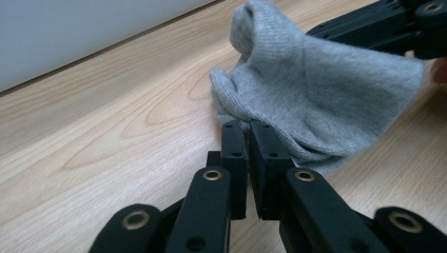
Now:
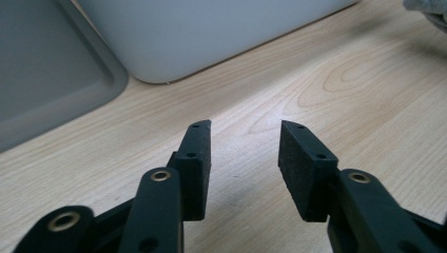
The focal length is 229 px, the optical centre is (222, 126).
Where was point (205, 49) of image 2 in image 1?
[13, 54]
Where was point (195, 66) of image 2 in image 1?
[12, 78]
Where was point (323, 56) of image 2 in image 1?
[204, 50]
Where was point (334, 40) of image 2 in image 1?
[227, 28]
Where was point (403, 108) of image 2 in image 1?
hidden
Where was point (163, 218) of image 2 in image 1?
on the gripper
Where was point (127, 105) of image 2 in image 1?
out of view
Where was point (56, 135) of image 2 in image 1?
out of view
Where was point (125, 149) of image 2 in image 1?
out of view
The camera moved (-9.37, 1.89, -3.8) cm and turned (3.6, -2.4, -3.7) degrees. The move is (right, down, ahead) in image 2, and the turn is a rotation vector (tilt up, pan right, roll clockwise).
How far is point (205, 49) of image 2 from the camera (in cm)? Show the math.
Same point in image 1: (13, 54)
Lens distortion: small
Corrected for the turn = (13, 54) rotated by (-3.6, 2.4, 3.7) degrees = (38, 60)
Disparity in x = 38 - 205 = -167 px
Pixels from centre = 38 - 222 = -184 px
Depth = (focal length · move right - pixels from centre · move ahead) / disparity = (229 · (-9.37) - (-184) · (-3.8)) / (-167) = (-2145.73 - 699.2) / (-167) = -2844.93 / (-167) = 17.0 cm
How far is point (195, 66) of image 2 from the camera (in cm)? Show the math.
Same point in image 1: (12, 78)
Lens distortion: small
Corrected for the turn = (12, 78) rotated by (-3.6, 2.4, 3.7) degrees = (34, 82)
Disparity in x = 34 - 195 = -161 px
Pixels from centre = 34 - 222 = -188 px
Depth = (focal length · move right - pixels from centre · move ahead) / disparity = (229 · (-9.37) - (-188) · (-3.8)) / (-161) = (-2145.73 - 714.4) / (-161) = -2860.13 / (-161) = 17.8 cm
